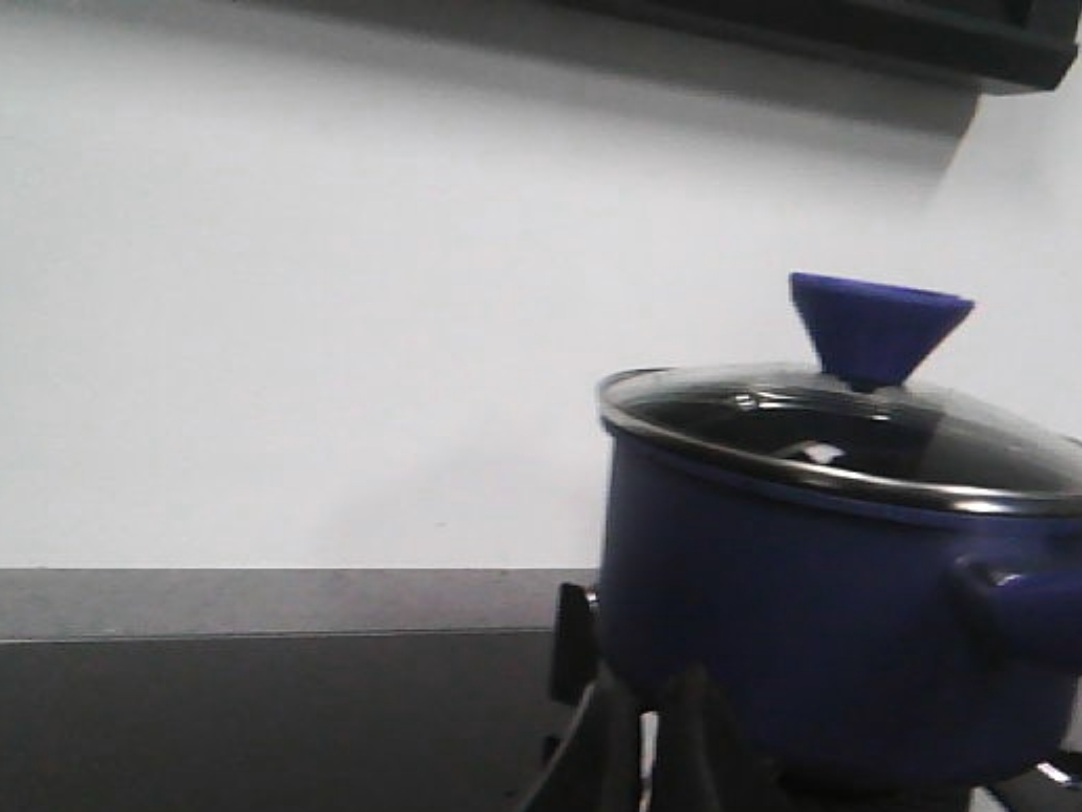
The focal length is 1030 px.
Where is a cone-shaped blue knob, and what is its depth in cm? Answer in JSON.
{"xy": [881, 328], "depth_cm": 32.0}
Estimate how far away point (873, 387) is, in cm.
33.5
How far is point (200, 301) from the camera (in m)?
0.499
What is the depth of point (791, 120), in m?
0.576
